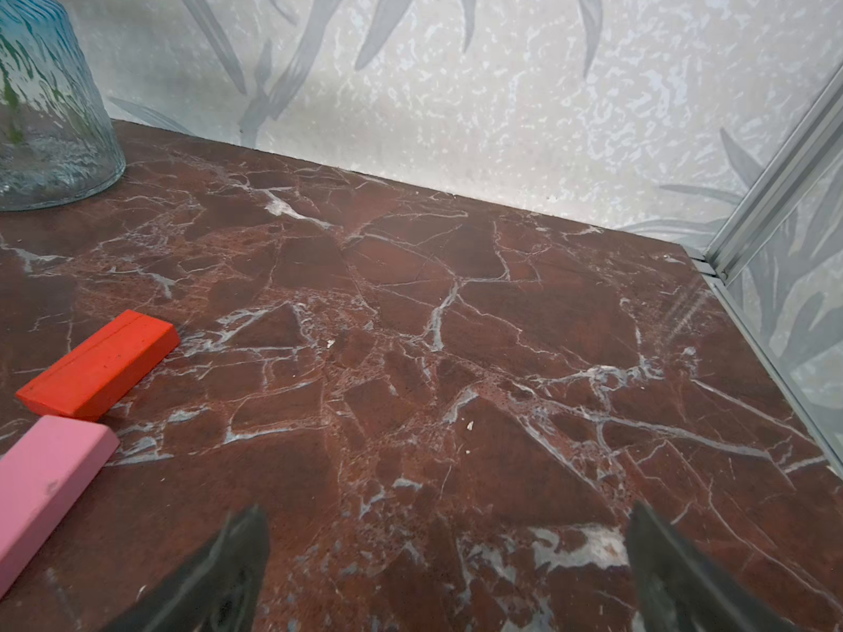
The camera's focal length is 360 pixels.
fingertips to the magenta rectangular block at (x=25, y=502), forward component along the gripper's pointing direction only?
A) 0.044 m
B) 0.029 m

B

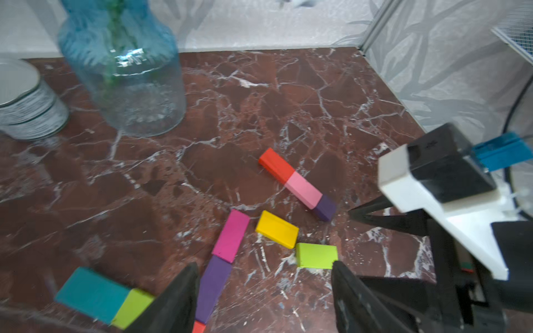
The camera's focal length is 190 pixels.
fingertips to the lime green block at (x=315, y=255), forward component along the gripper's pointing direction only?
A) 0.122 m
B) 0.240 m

A

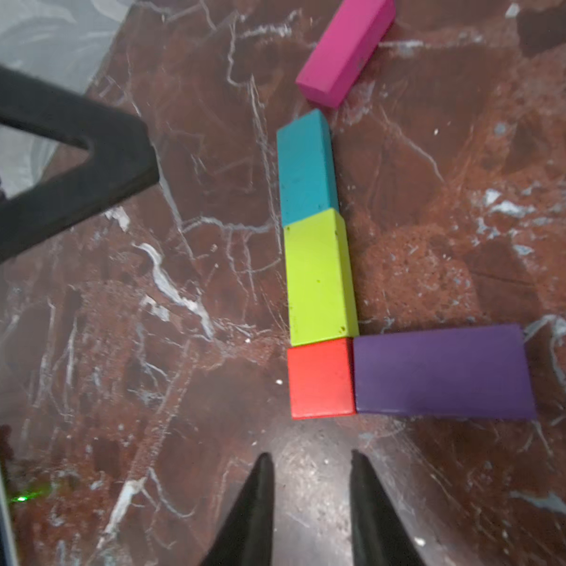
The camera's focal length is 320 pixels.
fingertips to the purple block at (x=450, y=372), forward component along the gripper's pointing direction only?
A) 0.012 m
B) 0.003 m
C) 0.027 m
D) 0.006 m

C

